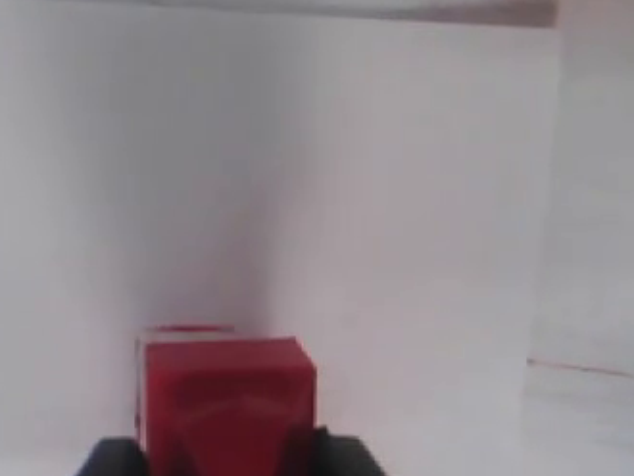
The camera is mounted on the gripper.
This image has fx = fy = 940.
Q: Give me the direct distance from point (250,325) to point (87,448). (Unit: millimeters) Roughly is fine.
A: 33 millimetres.
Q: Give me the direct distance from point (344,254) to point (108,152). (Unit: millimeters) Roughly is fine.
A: 39 millimetres.
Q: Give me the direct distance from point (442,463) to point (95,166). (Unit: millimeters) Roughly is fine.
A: 73 millimetres.
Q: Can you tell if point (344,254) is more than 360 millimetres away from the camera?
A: No.
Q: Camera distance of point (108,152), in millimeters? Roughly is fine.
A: 138 millimetres.
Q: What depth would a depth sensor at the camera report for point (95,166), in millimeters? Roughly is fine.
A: 138 millimetres.
